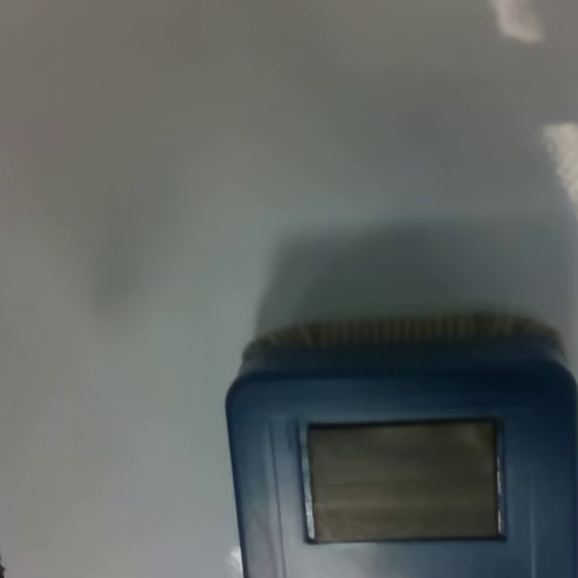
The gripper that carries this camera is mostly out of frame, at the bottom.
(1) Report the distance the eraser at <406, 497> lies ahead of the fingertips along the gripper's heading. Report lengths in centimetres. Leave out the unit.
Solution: 2
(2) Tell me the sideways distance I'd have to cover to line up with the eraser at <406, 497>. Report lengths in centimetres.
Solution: 1 right
